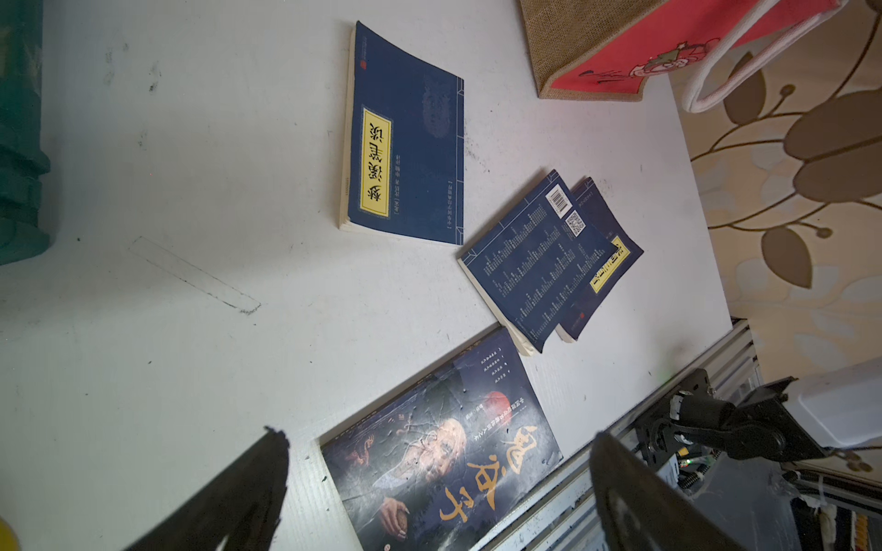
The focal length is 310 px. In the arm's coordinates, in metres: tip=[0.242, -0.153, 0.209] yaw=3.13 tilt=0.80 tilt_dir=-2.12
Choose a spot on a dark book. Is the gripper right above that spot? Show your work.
Dark book: at (433, 465)
Spot straight below the gripper: (334, 378)
Error right in the picture ≈ 0.090 m
Error up in the picture ≈ -0.076 m
Picture right, in the arm's axes = (cos(yaw), sin(yaw)) = (cos(3.13), sin(3.13)) = (-1.000, 0.012)
Picture up, in the arm's axes = (-sin(yaw), cos(yaw)) = (-0.012, -1.000)
Move = error right × picture right + error up × picture up = 0.090 × (-1.000, 0.012) + (-0.076) × (-0.012, -1.000) = (-0.089, 0.077) m
Goal = tip + move = (0.242, -0.153) + (-0.089, 0.077) = (0.153, -0.076) m
Distance to move = √((-0.089)² + 0.077²) = 0.118 m
Lined up (within 0.02 m)? 0.118 ≥ 0.02, so no
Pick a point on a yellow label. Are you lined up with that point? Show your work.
Yellow label: at (375, 127)
Spot straight below the gripper: (334, 378)
Error right in the picture ≈ 0.020 m
Error up in the picture ≈ 0.217 m
Picture right, in the arm's axes = (cos(yaw), sin(yaw)) = (cos(3.13), sin(3.13)) = (-1.000, 0.012)
Picture up, in the arm's axes = (-sin(yaw), cos(yaw)) = (-0.012, -1.000)
Move = error right × picture right + error up × picture up = 0.020 × (-1.000, 0.012) + 0.217 × (-0.012, -1.000) = (-0.023, -0.217) m
Goal = tip + move = (0.242, -0.153) + (-0.023, -0.217) = (0.219, -0.370) m
Distance to move = √((-0.023)² + (-0.217)²) = 0.218 m
Lined up (within 0.02 m)? 0.218 ≥ 0.02, so no
